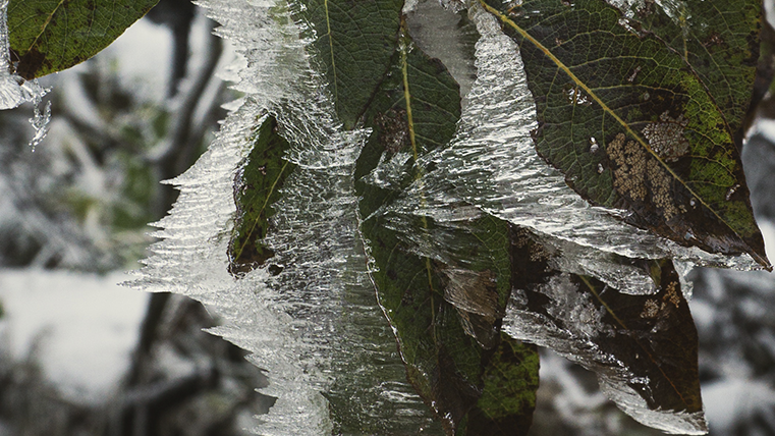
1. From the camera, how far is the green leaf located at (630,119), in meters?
about 0.150 m
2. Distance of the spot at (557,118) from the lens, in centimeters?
about 15.2 cm
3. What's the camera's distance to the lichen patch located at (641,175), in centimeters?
about 14.9 cm
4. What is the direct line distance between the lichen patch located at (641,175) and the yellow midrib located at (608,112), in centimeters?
about 1.4 cm
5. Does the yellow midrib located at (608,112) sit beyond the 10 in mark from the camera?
no
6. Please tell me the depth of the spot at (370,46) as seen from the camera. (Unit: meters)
about 0.147 m
